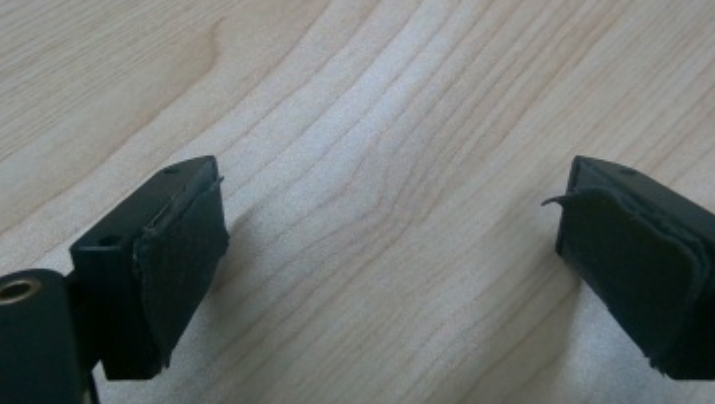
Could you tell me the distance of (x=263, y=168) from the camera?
111 mm

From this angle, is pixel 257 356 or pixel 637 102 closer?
pixel 257 356

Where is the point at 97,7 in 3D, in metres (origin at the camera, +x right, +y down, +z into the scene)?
(-0.078, -0.059, 0.129)

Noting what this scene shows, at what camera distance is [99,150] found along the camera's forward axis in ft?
0.37

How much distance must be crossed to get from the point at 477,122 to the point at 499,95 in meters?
0.01

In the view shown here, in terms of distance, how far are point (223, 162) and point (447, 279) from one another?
0.205ft

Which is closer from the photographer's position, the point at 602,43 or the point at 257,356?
the point at 257,356

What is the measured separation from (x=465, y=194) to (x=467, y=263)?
0.02 m

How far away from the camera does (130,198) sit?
0.242 feet

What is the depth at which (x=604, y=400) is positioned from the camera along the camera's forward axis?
91 mm

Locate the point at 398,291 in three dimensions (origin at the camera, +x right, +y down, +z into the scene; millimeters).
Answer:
(9, 20, 100)

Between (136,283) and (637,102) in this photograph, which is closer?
(136,283)

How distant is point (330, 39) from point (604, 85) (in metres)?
0.08

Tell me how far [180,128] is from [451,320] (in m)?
0.08

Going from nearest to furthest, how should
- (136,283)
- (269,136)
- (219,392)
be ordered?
1. (136,283)
2. (219,392)
3. (269,136)

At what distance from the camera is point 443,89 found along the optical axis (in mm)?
121

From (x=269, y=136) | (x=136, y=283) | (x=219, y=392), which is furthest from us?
(x=269, y=136)

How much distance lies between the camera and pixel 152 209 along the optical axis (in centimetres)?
7.0

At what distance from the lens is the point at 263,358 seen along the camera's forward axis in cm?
9.4

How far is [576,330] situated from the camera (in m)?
0.10

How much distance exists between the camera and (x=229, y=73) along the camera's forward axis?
0.398 feet

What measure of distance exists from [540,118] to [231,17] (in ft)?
0.31

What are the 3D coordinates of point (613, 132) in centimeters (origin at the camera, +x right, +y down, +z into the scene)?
(6.9, -1.9, 11.7)
